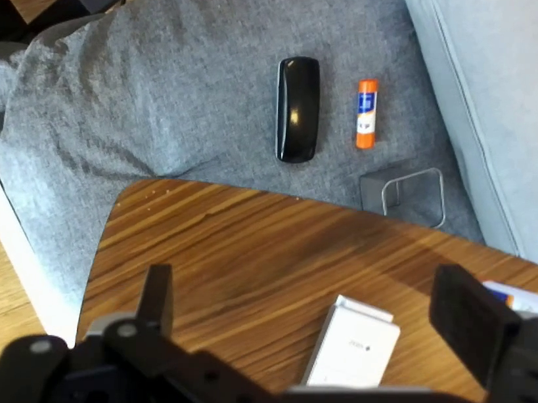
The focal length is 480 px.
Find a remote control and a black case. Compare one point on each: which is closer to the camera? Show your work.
Remote control: pixel (357, 347), depth ≈ 28.8 cm
Black case: pixel (298, 108), depth ≈ 72.9 cm
Compare the depths: 28.8 < 72.9
Answer: remote control
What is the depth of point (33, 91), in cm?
75.0
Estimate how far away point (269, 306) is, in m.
0.296
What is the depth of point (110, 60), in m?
0.756
